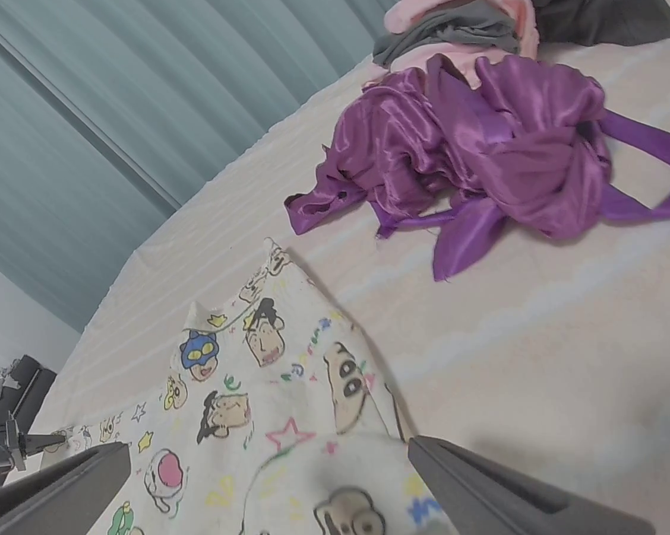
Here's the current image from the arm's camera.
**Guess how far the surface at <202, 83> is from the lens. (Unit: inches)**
Estimated at 46.5 in.

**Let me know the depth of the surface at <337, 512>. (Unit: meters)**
0.104 m or so.

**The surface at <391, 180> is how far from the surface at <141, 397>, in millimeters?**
I get 361 mm.

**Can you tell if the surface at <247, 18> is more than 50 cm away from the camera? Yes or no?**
Yes.

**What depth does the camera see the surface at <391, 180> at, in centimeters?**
It's roughly 22.7 cm from the lens.

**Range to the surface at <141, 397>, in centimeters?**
I'd say 30.3 cm.

